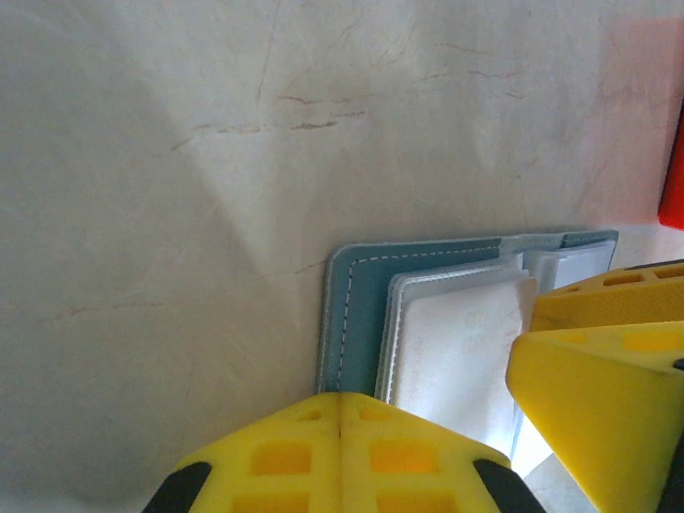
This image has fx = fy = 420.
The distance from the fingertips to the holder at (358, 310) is 25 millimeters.
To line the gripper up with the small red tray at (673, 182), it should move 192 millimeters right and 7 millimeters up.
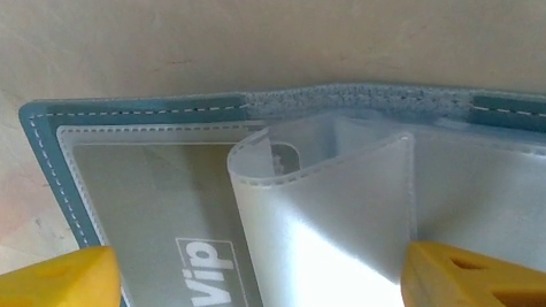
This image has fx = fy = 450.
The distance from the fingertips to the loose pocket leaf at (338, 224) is 21 millimeters.
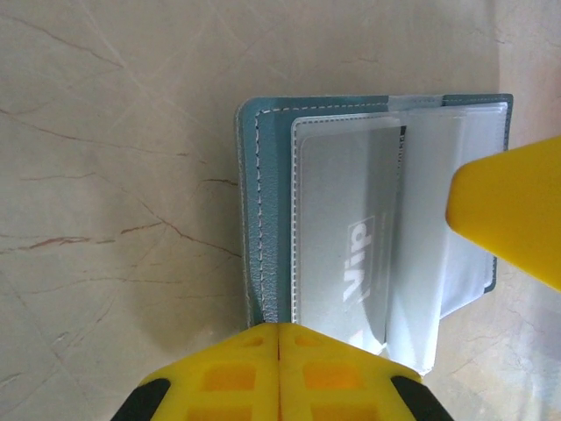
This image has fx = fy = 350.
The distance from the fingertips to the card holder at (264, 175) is 45 millimeters.
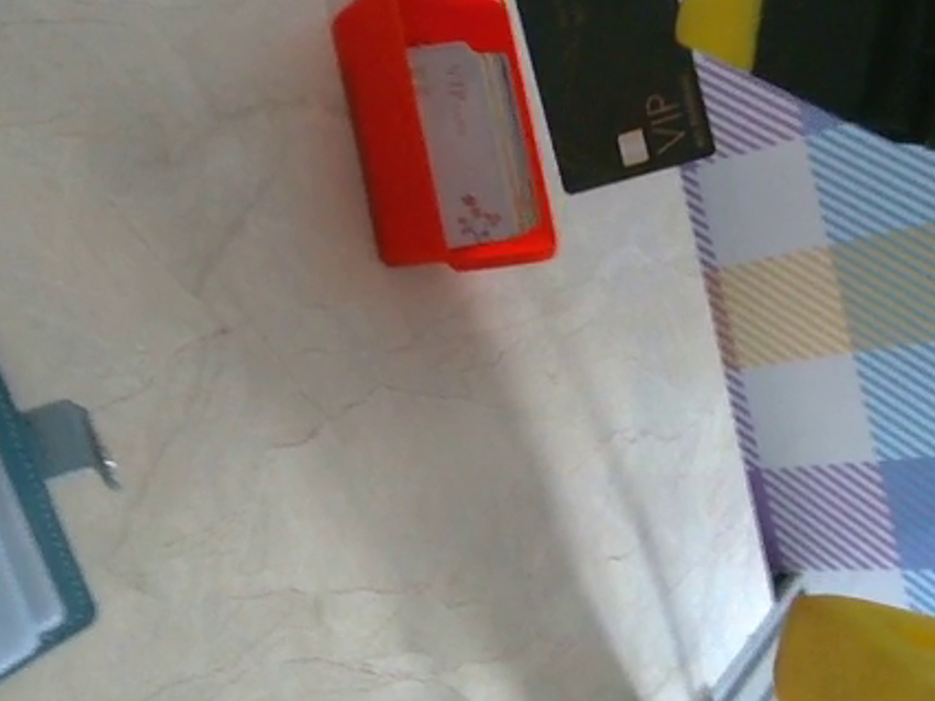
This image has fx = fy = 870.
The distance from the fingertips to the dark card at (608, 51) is 257 millimeters.
